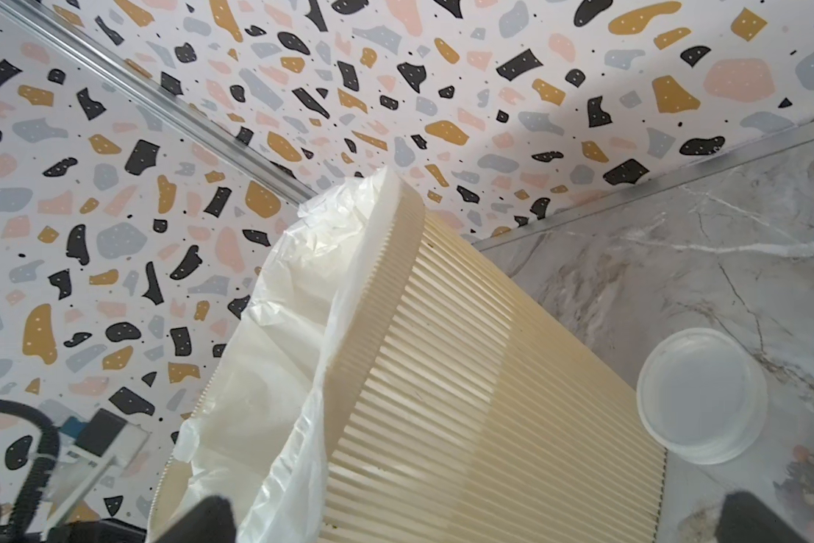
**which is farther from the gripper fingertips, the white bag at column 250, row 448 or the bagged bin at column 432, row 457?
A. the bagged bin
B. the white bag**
B

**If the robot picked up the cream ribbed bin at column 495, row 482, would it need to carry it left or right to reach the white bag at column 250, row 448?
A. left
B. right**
A

